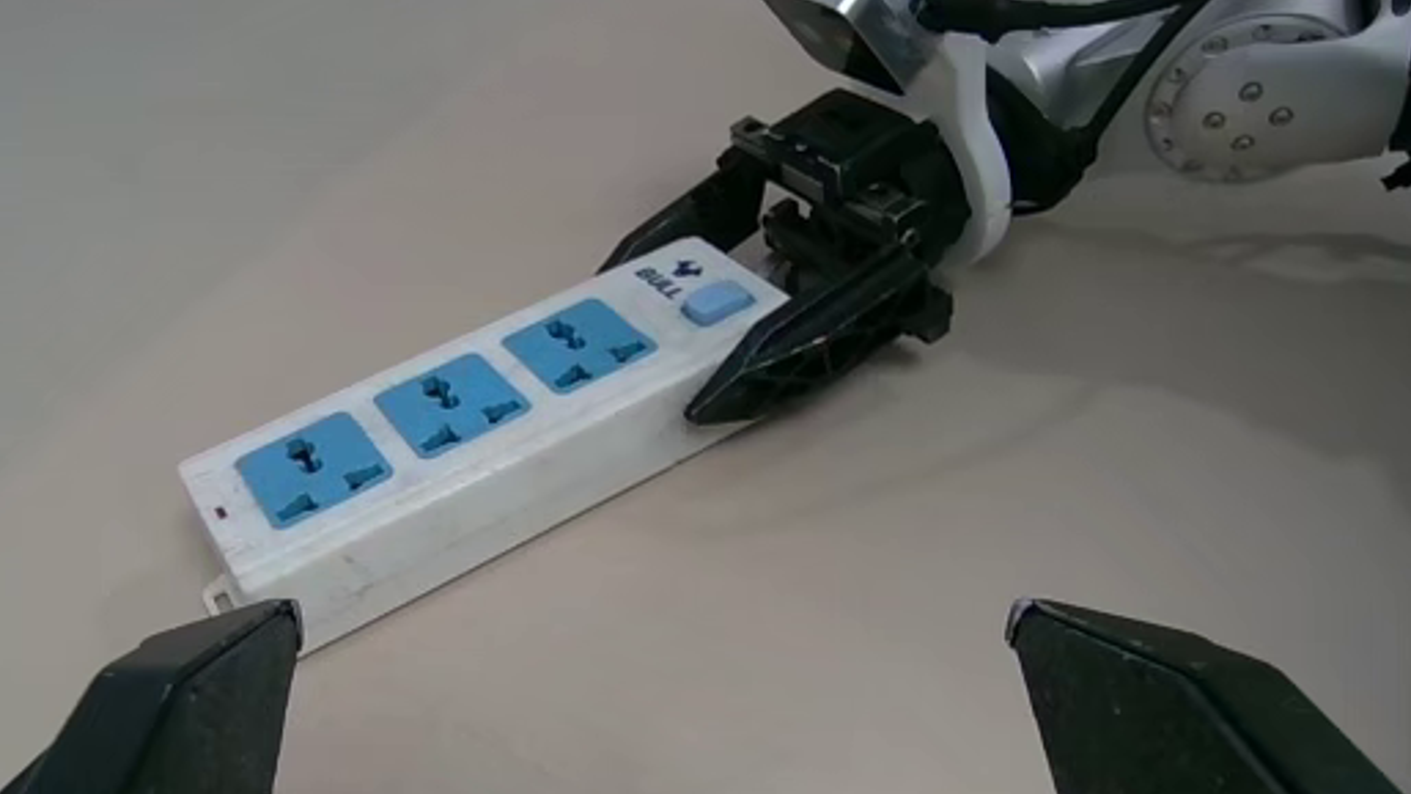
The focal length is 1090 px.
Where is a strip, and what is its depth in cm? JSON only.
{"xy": [454, 443], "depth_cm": 29.6}
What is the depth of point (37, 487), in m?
0.346
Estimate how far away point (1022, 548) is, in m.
0.288
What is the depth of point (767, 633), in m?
0.279
